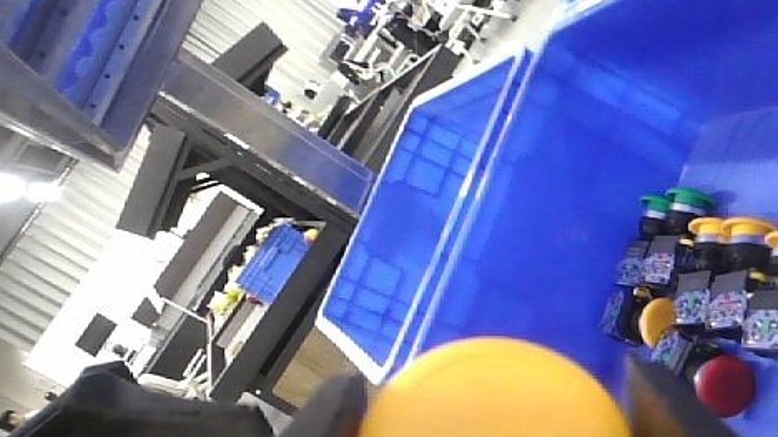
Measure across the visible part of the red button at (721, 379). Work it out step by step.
Real span ~ 3.6 cm
Edge pixels: (705, 363), (748, 405)
Apparent span = sqrt((748 - 705)**2 + (405 - 363)**2) = 60 px
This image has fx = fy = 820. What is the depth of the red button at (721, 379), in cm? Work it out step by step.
Distance = focal length * real span / apparent span = 820 * 3.6 / 60 = 49.2 cm
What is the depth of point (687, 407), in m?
0.10
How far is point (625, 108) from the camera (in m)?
0.67
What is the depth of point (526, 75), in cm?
65.2
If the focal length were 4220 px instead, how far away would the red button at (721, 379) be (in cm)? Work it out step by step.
Distance = focal length * real span / apparent span = 4220 * 3.6 / 60 = 253.2 cm
